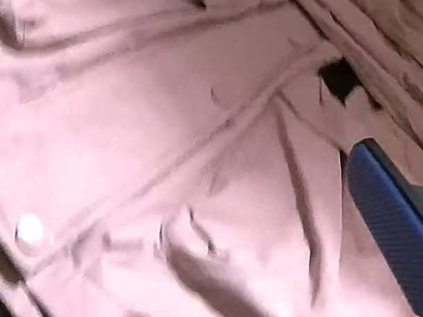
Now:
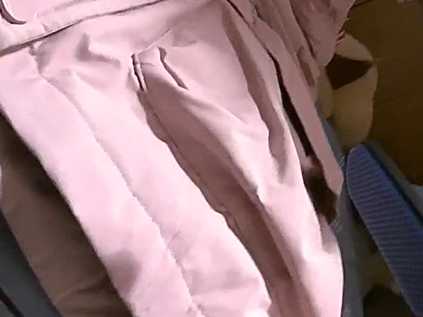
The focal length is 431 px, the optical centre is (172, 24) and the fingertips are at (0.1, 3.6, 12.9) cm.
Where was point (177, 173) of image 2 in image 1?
out of view
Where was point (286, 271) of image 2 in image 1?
out of view
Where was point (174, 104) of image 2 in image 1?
[195, 268]
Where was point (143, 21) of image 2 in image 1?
[168, 189]
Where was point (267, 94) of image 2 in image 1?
[310, 205]
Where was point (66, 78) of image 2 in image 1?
[97, 268]
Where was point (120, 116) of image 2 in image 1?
[147, 285]
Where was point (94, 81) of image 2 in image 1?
[121, 263]
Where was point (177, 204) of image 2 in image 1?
out of view
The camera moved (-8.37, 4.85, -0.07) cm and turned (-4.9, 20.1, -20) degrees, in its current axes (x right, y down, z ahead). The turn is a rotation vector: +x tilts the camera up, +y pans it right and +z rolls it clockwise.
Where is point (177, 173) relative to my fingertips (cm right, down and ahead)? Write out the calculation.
Same point in image 1: out of view, so can't triangulate
Depth by eye ≈ 15.1 cm
Right of the camera ≈ 0.2 cm
Down from the camera ≈ 5.5 cm
From the fingertips = (right, down, depth) - fingertips = (0.2, 5.5, 15.1) - (0.1, 3.6, 12.9) = (0.1, 1.9, 2.2) cm
Is that point where the fingertips would close? no
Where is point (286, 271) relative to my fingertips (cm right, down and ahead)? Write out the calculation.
Same point in image 1: out of view, so can't triangulate
Depth by eye ≈ 15.6 cm
Right of the camera ≈ 4.8 cm
Down from the camera ≈ 10.5 cm
From the fingertips = (right, down, depth) - fingertips = (4.8, 10.5, 15.6) - (0.1, 3.6, 12.9) = (4.7, 6.9, 2.7) cm
Is that point where the fingertips would close? no
